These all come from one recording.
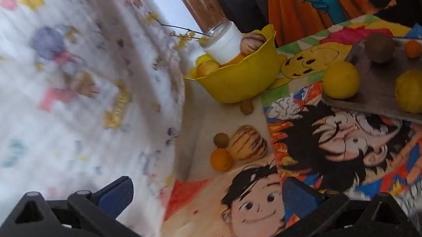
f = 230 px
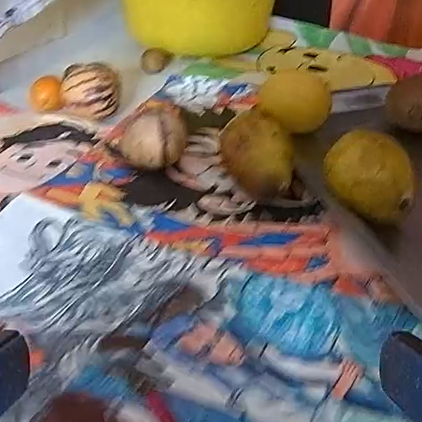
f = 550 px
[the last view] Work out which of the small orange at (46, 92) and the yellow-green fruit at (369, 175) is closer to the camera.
The yellow-green fruit.

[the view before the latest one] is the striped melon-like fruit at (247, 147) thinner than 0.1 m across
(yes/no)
Yes.

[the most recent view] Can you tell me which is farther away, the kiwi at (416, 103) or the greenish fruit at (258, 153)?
The kiwi.

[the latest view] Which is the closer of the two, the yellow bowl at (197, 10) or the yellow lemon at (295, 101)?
The yellow lemon.

